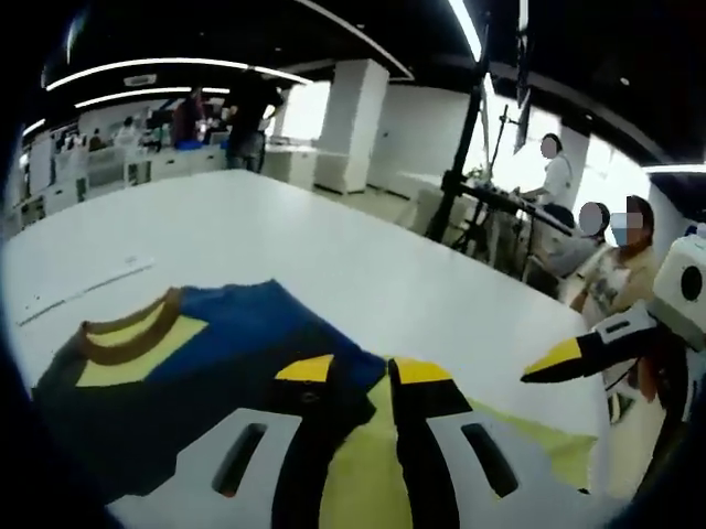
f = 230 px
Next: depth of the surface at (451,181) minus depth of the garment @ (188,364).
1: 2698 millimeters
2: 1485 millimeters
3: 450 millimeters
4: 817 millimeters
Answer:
3: 450 millimeters
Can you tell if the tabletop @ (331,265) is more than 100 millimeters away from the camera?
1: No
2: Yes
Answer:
2: Yes
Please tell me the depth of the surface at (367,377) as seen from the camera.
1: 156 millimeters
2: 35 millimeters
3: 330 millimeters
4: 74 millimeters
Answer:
1: 156 millimeters
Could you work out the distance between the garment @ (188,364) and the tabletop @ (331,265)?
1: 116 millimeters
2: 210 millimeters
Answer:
2: 210 millimeters
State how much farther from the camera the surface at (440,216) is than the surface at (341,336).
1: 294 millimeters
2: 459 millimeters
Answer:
2: 459 millimeters
